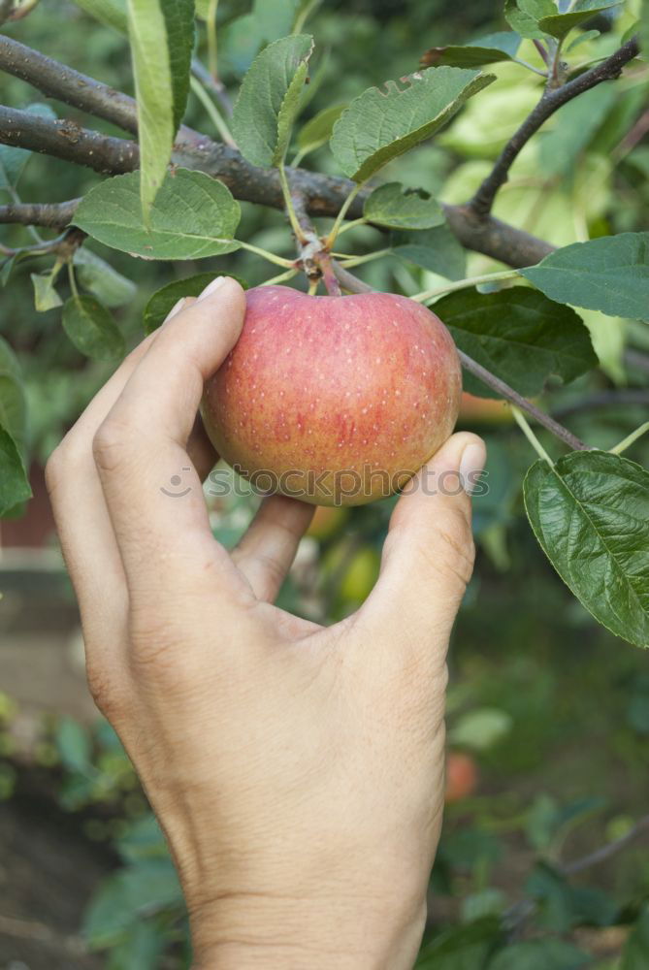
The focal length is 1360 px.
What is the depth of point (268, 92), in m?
0.370
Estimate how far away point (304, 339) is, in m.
0.371
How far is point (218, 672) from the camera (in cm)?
35.1
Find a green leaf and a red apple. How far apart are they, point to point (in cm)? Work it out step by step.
Green leaf: at (173, 217), depth: about 37.2 cm
Red apple: at (333, 395), depth: about 37.1 cm
Difference across the image: about 6.5 cm
Depth difference = 37.2 - 37.1 = 0.1 cm
Distance = sqrt(difference across the image^2 + depth difference^2) = sqrt(6.5^2 + 0.1^2) = 6.5 cm
